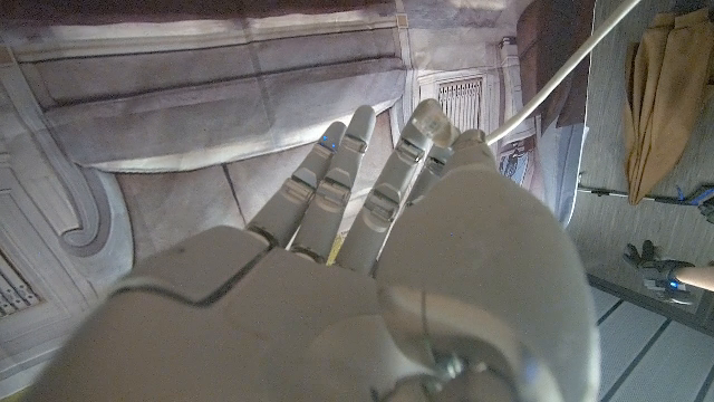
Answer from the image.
Q: Say which is nearer to the lens: the surface at x=539, y=112 or the surface at x=212, y=63. Use a full sentence.
A: For the surface at x=539, y=112 versus the surface at x=212, y=63, closer to the camera is the surface at x=212, y=63.
Q: Estimate depth: the surface at x=623, y=297. Measure in cm. Use a full sentence.
A: The z-distance from the camera to the surface at x=623, y=297 is 164.1 centimetres.
Q: Is the surface at x=348, y=54 less than 30 centimetres out from the lens? Answer yes or no.
A: no
Q: I'm wondering how far the surface at x=212, y=63 is from the surface at x=80, y=228. Measure in cm. Use a full sentence.
A: The real-world distance between the surface at x=80, y=228 and the surface at x=212, y=63 is approximately 31.5 centimetres.
